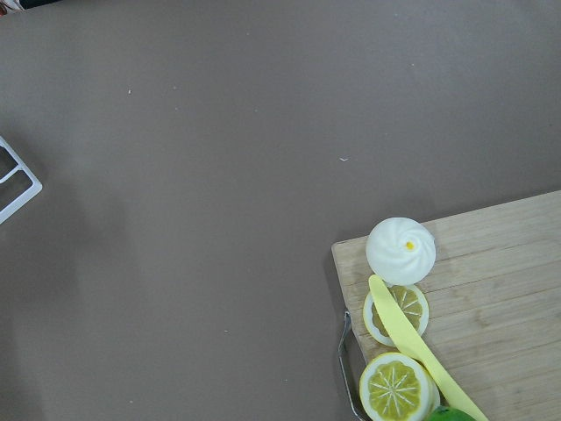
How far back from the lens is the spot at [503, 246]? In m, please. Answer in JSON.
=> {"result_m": 0.377}
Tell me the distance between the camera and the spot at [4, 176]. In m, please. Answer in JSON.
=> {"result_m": 0.399}
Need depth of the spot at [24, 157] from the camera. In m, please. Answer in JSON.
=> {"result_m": 0.409}
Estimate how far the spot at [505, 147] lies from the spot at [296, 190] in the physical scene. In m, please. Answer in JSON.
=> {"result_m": 0.218}
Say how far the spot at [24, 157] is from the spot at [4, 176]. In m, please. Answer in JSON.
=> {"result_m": 0.026}
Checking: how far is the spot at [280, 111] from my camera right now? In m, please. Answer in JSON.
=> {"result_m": 0.421}
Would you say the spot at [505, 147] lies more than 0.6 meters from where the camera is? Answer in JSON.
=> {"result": false}
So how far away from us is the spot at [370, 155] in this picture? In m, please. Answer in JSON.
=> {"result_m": 0.412}
